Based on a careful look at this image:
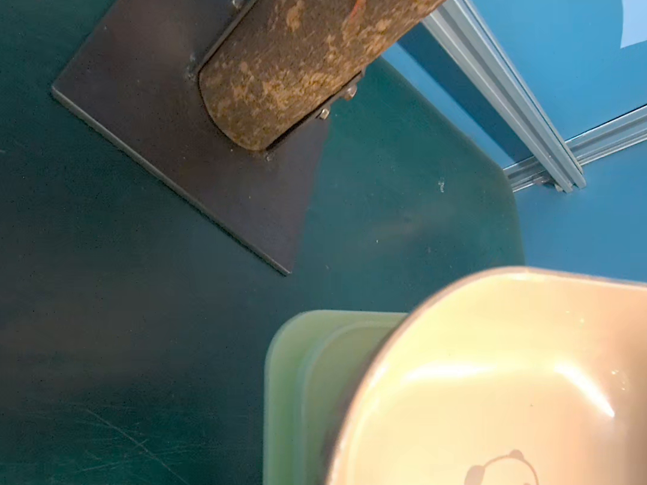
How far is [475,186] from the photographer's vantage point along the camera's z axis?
54.4 centimetres

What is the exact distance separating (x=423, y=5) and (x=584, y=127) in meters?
0.563

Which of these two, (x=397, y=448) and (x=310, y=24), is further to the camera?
(x=310, y=24)

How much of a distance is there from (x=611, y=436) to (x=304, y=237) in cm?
18.5

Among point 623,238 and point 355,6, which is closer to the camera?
point 355,6

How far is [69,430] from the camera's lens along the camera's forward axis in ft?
0.463

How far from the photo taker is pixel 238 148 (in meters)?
0.242

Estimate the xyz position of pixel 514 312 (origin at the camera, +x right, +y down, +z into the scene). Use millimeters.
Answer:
(61, 22, 130)

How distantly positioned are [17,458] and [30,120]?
0.394 feet

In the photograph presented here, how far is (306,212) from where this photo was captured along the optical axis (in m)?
0.272

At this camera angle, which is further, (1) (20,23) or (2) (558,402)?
(1) (20,23)

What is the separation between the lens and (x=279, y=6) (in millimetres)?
187

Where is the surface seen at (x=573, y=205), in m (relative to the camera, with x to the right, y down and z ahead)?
(0.389, -0.048, 0.650)

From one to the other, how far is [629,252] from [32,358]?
70.8cm

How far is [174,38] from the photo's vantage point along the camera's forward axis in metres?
0.230

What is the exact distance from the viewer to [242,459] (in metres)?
0.188

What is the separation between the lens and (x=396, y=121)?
1.366ft

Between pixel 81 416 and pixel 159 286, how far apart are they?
2.36 inches

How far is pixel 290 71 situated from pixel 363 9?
0.042 m

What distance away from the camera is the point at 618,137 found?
610 millimetres

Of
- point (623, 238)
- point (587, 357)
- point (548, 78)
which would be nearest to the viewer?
point (587, 357)

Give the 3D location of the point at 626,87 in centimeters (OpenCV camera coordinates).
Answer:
(38.3, -17.9, 54.9)

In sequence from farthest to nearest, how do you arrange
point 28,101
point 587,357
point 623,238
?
point 623,238, point 28,101, point 587,357
